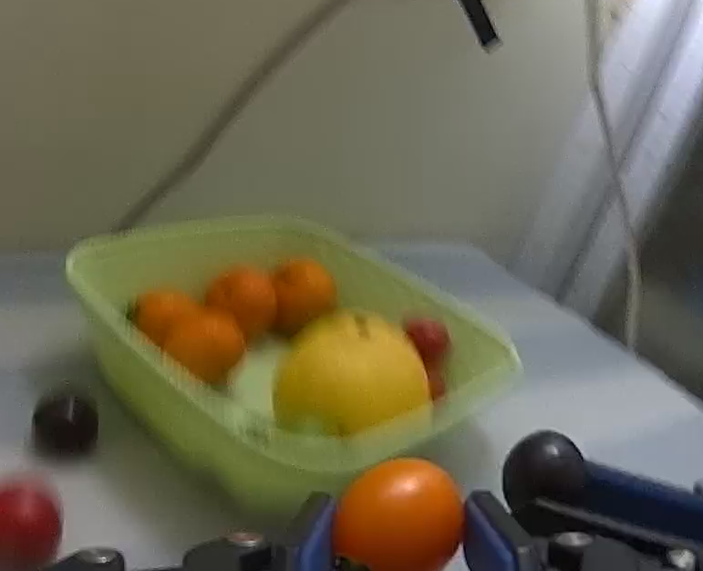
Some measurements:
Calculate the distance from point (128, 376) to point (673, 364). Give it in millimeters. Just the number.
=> 553
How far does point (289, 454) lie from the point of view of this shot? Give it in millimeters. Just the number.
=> 215
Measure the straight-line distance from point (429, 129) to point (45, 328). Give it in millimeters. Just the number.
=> 345
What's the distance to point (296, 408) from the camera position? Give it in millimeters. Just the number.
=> 264
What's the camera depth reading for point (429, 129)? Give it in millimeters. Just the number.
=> 545
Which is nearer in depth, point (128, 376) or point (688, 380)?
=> point (128, 376)
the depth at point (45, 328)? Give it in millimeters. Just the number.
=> 325
